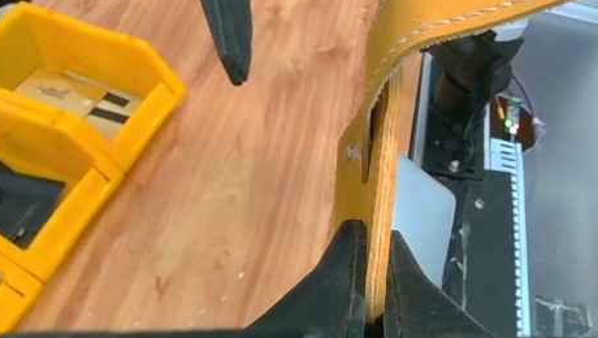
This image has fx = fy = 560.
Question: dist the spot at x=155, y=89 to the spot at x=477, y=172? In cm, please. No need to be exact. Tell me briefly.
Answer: The spot at x=477, y=172 lies at a distance from the spot at x=155, y=89 of about 36 centimeters.

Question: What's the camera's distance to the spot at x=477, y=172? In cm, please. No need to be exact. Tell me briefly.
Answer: The camera is separated from the spot at x=477, y=172 by 61 centimeters.

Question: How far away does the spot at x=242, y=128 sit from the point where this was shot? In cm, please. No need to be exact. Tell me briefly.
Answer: The distance between the lens and the spot at x=242, y=128 is 63 centimeters.

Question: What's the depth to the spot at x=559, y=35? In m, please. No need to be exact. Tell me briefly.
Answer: The camera sees the spot at x=559, y=35 at a depth of 0.78 meters.

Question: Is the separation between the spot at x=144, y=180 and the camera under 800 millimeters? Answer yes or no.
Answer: Yes.

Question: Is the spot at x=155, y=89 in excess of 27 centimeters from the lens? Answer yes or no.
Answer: Yes.

